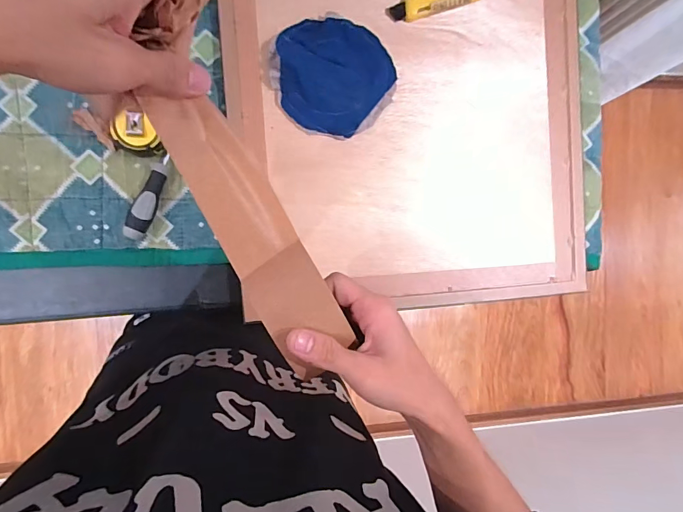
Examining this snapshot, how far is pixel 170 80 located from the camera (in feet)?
0.73

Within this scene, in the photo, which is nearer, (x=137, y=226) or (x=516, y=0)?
(x=137, y=226)

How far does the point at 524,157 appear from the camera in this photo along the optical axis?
2.054ft

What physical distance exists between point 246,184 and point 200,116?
0.05 metres

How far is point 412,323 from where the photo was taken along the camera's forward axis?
1389 millimetres

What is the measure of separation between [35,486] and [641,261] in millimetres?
1857

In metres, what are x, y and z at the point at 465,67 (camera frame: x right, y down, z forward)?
(0.173, -0.262, 0.602)

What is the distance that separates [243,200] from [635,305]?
1800 mm

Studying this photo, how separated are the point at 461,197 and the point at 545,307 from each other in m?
1.09

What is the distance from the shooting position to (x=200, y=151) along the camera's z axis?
254mm

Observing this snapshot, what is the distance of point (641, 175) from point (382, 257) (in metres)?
1.42

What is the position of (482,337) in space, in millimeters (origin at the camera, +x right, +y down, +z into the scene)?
(494, 289, 1437)

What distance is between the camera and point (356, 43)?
0.55 metres

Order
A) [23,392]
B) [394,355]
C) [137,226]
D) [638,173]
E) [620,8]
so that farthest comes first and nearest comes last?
[638,173]
[23,392]
[620,8]
[137,226]
[394,355]

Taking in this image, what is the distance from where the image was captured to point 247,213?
10.71 inches

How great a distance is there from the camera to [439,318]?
141.8 cm

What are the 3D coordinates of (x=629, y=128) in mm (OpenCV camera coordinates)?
(1047, -458, 1570)

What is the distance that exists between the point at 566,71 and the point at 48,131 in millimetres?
707

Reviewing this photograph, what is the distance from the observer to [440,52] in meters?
0.59

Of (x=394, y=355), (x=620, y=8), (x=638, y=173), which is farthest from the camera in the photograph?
(x=638, y=173)

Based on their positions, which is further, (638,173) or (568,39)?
(638,173)

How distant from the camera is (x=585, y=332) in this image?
153.3 centimetres

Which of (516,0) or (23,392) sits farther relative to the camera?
(23,392)
